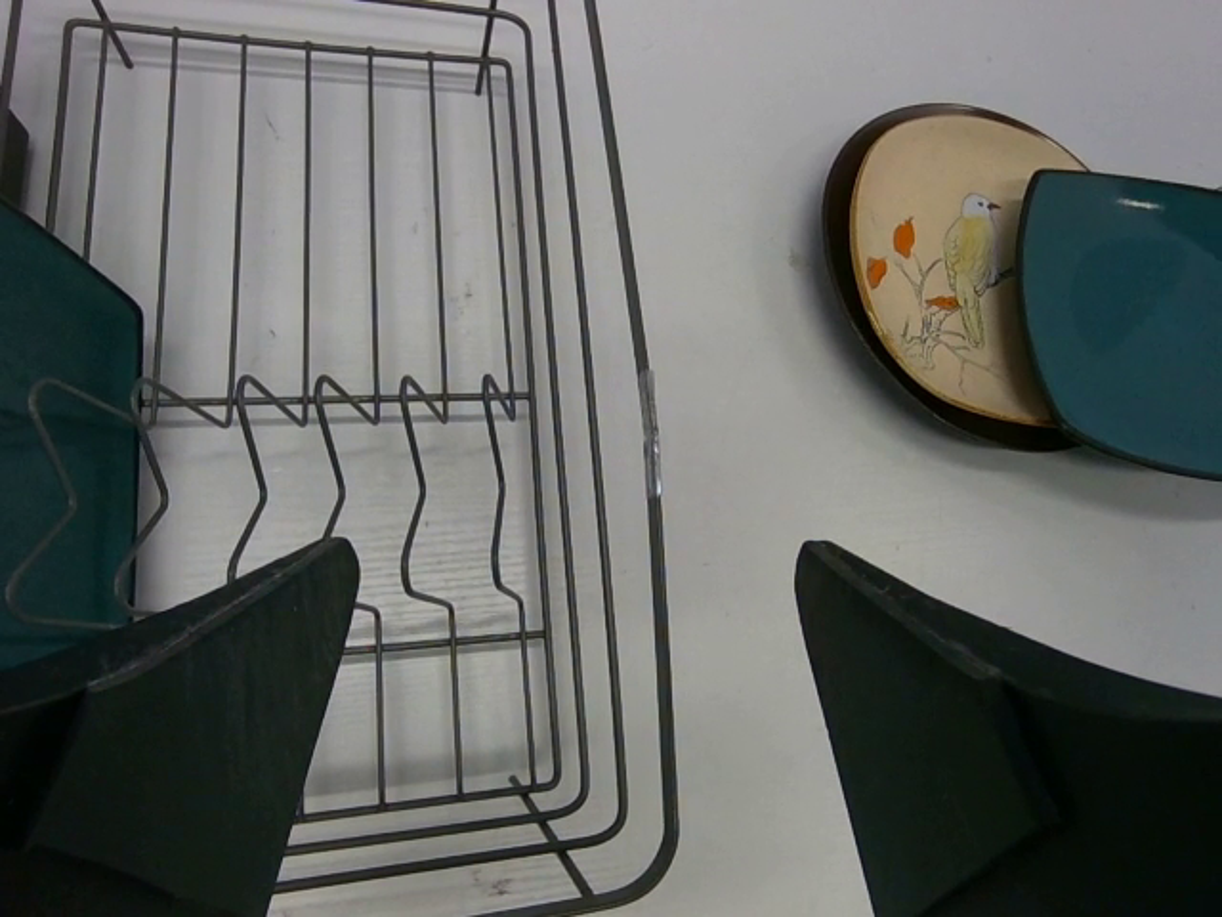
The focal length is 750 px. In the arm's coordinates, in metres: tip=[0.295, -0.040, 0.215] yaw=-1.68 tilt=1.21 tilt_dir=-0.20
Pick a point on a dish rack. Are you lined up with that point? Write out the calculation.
Dish rack: pixel (573, 287)
Going straight down, the gripper lands at: (488, 640)
Error right in the picture: about 0.036 m
Error up in the picture: about 0.182 m
Picture right, in the arm's axes = (cos(yaw), sin(yaw)) = (cos(-1.68), sin(-1.68)) = (-0.109, -0.994)
Picture up, in the arm's axes = (-sin(yaw), cos(yaw)) = (0.994, -0.109)
Move = error right * picture right + error up * picture up = 0.036 * (-0.109, -0.994) + 0.182 * (0.994, -0.109) = (0.177, -0.056) m
Target = tip + move = (0.295, -0.040) + (0.177, -0.056) = (0.472, -0.096) m
Length of the move = sqrt(0.177^2 + (-0.056)^2) = 0.186 m
Lined up (within 0.02 m)? 0.186 >= 0.02, so no
